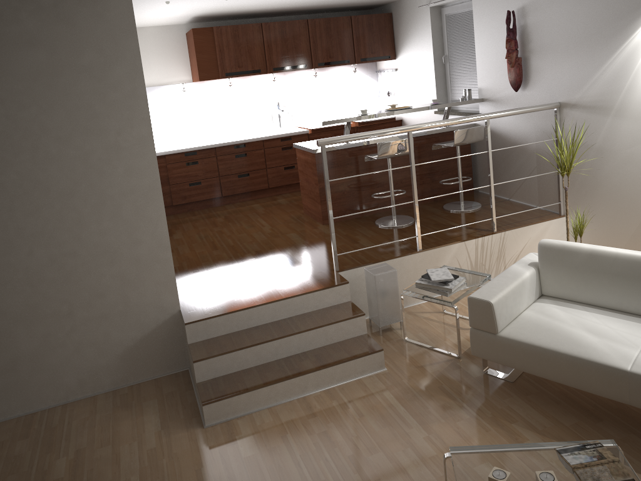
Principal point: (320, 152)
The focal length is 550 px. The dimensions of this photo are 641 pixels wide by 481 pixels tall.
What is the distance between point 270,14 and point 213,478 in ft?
18.2

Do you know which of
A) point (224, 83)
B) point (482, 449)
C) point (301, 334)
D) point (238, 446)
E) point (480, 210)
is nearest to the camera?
point (482, 449)

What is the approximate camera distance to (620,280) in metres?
3.29

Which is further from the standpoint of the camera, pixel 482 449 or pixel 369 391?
pixel 369 391

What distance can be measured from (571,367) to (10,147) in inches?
139

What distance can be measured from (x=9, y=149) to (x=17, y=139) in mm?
80

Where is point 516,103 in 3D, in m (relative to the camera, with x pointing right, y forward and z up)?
(1.95, 5.45, 0.49)

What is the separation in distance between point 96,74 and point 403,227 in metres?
3.07

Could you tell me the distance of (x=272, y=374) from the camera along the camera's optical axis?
11.4ft

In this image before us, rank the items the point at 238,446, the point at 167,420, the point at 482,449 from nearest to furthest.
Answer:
the point at 482,449 < the point at 238,446 < the point at 167,420

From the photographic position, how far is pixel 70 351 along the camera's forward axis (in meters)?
3.67

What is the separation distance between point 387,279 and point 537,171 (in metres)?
2.16

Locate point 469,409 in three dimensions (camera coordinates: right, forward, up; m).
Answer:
(0.86, 3.17, -1.48)

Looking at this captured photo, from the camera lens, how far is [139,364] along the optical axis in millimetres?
3843

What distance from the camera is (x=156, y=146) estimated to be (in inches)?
283

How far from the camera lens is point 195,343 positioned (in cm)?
369

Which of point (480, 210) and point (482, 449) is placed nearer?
point (482, 449)

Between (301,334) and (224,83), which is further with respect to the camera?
(224,83)

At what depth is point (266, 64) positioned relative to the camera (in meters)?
6.96

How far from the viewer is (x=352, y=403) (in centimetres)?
335

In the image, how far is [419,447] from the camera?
290 centimetres

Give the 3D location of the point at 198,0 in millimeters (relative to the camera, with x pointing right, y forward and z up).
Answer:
(-1175, 5262, 1462)

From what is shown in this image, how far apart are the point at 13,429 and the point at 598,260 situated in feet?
12.5
